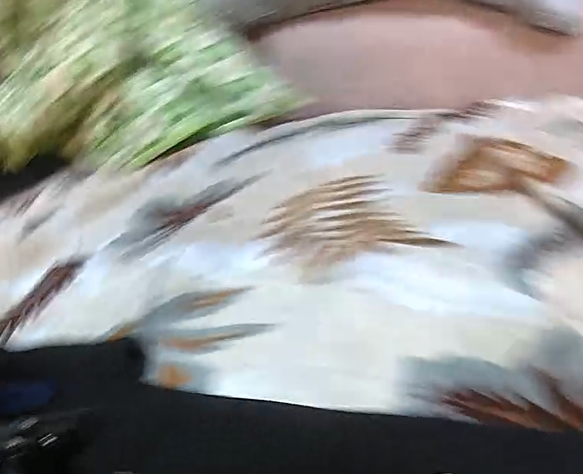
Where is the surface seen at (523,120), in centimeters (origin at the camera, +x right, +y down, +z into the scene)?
(26.3, -14.8, 49.4)

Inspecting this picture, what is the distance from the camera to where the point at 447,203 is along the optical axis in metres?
0.38

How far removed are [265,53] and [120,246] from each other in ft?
1.36

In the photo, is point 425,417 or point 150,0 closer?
point 425,417

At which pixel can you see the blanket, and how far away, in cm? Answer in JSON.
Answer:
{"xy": [346, 302], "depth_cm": 29.9}

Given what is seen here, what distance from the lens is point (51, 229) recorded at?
554mm

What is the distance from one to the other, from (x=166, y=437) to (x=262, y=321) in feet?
0.35

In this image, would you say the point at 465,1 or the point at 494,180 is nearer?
the point at 494,180

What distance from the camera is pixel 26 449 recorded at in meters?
0.17

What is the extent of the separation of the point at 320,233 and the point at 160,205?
0.698ft

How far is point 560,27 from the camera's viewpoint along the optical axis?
1.619ft

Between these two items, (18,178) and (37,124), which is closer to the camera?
(37,124)

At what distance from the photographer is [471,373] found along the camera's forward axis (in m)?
0.23

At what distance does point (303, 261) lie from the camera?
0.35m

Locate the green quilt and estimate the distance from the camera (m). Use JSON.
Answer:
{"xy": [113, 69], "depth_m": 0.641}

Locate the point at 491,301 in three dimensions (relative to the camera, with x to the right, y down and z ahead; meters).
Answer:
(0.121, 0.034, 0.269)

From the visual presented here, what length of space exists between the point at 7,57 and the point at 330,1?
576 mm

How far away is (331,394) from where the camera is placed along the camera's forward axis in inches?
9.40

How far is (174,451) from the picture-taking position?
21.0cm
